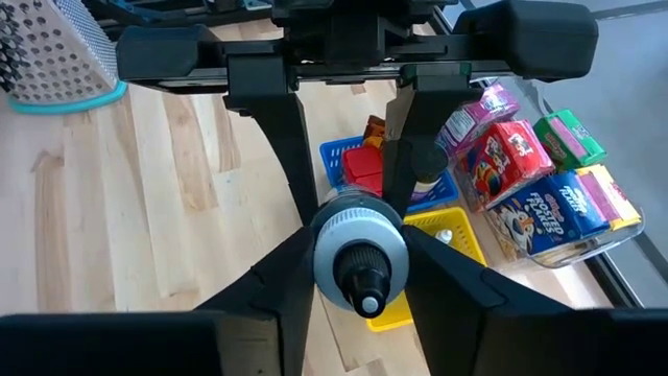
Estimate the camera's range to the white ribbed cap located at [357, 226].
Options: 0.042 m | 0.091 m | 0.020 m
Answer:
0.091 m
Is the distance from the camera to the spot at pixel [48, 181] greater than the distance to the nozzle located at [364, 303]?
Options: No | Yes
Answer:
Yes
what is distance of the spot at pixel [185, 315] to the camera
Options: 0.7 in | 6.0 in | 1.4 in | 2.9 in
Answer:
1.4 in
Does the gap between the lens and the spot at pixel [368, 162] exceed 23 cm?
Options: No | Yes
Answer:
Yes
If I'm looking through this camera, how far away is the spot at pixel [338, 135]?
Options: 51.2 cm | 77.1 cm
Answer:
51.2 cm
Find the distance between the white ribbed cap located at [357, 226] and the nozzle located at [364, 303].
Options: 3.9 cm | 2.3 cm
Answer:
2.3 cm
